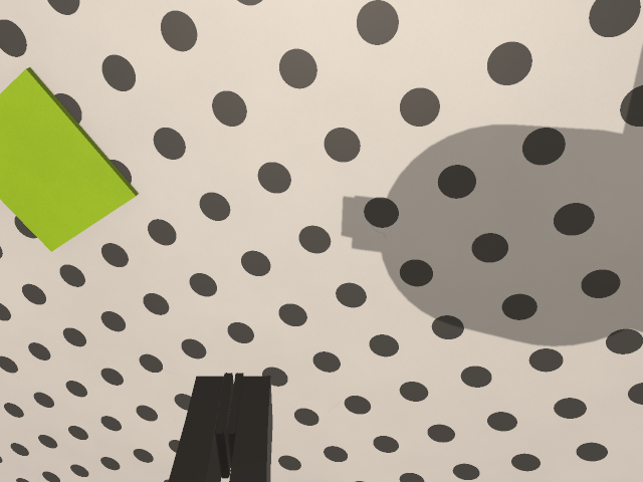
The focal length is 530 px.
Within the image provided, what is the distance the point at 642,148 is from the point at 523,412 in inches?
4.90

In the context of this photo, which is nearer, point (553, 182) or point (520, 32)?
point (520, 32)

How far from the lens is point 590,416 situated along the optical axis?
0.741 ft

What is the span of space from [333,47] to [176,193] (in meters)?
0.09

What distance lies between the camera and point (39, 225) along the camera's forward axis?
9.10 inches

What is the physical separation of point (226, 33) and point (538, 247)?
12.9cm

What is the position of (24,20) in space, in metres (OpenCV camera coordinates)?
(-0.103, -0.076, 0.184)

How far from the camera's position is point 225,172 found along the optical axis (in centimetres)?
20.0

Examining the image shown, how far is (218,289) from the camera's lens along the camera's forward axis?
23.2 centimetres

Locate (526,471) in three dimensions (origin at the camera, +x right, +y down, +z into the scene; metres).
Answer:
(0.097, 0.109, 0.252)

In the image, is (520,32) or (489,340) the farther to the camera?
(489,340)

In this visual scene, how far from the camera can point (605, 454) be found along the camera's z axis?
23.6cm

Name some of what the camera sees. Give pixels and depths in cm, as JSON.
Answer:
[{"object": "tile", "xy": [52, 166], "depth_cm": 21.2}]

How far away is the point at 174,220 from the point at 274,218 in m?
0.04

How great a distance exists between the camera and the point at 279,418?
0.886ft

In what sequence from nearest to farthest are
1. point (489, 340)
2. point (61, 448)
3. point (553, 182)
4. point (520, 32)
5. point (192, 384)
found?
point (520, 32) → point (553, 182) → point (489, 340) → point (192, 384) → point (61, 448)

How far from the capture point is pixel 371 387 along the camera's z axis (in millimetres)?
244

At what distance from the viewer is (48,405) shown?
308 mm
